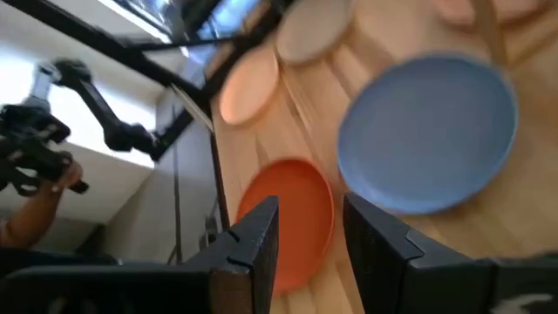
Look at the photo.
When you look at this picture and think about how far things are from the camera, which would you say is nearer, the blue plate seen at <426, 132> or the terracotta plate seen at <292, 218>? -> The blue plate.
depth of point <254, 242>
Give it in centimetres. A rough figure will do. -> It's roughly 7 centimetres from the lens.
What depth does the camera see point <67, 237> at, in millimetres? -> Its depth is about 3508 millimetres.
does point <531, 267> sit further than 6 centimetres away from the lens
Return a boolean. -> false
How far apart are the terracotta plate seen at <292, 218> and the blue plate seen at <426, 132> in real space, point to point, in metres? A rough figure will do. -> Roughly 0.22 metres in a straight line.
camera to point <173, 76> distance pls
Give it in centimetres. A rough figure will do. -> 70 centimetres, roughly.
